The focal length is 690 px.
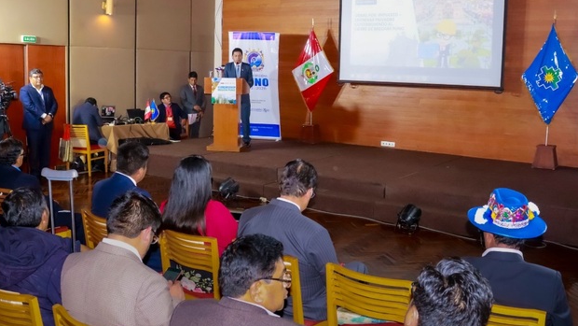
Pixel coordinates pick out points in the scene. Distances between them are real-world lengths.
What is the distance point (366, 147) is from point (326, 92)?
115 cm

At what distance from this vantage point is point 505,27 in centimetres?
889

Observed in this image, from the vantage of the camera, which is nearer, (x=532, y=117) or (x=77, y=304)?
(x=77, y=304)

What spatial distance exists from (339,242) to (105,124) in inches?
189

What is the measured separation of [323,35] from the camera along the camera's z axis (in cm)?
1069

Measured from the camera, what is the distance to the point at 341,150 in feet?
32.1

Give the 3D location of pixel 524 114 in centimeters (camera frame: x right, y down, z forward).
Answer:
(308, -64, 899)

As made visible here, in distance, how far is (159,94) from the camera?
1158cm

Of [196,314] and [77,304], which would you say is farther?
[77,304]

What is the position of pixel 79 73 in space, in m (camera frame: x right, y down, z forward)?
(-3.11, -1.33, 10.23)

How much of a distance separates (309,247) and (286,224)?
0.16 m

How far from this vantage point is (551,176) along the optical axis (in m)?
7.97

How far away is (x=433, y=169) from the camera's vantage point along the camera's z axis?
832 centimetres

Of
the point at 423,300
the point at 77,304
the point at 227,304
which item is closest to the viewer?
the point at 423,300

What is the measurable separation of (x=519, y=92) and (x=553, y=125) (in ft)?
2.00

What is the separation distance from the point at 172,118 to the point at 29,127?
8.24ft

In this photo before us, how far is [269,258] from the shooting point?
2.16 metres

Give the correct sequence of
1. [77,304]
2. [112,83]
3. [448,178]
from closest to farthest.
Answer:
[77,304]
[448,178]
[112,83]

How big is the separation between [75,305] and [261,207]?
3.98 feet

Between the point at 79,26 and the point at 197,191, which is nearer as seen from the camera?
the point at 197,191

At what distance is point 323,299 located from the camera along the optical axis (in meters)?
3.37

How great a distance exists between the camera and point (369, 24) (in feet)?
32.8

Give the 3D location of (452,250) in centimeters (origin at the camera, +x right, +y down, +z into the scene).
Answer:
(146, 78, 612)
